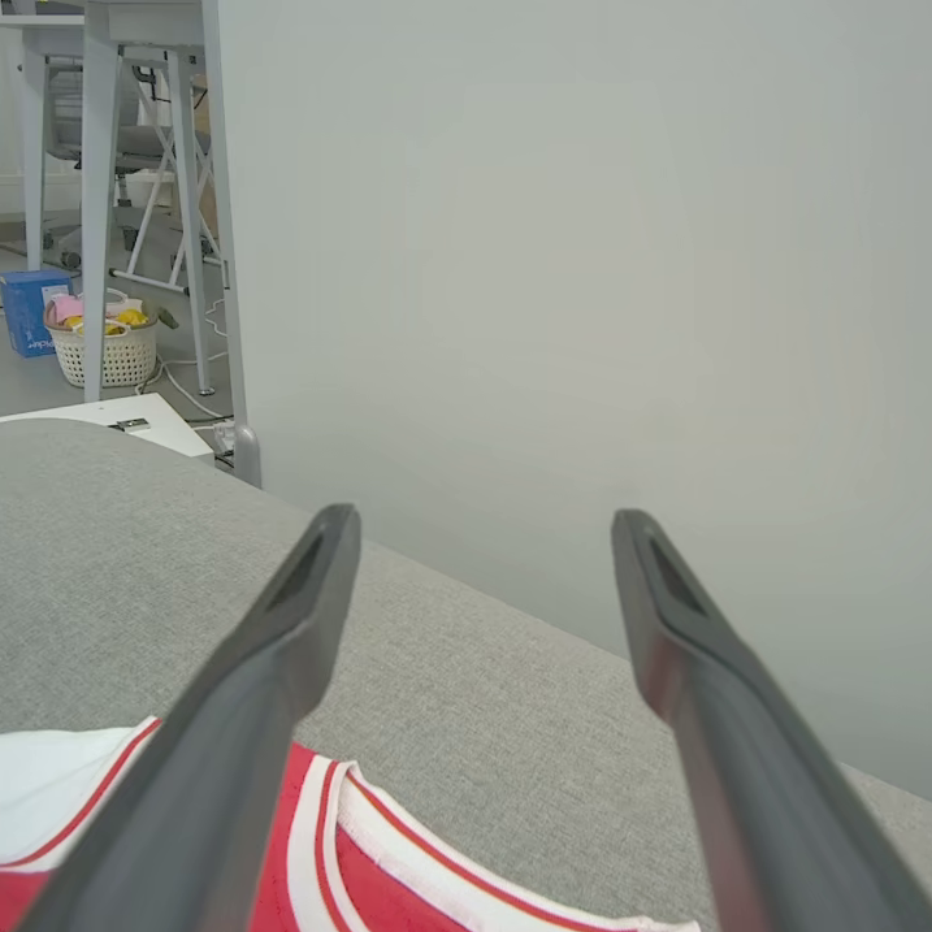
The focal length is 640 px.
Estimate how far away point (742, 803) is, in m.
0.062
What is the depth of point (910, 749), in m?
0.470
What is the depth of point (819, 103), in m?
0.372
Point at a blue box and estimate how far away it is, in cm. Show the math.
Position in the image: (33, 287)
Edge pixels: (34, 271), (40, 355)
Size in the image = √((40 - 34)² + (355 - 271)²) = 84 px
Real size ≈ 21.1 cm
Distance from the camera = focal length × real size / size in the image = 640 × 21.1 / 84 = 160.8 cm
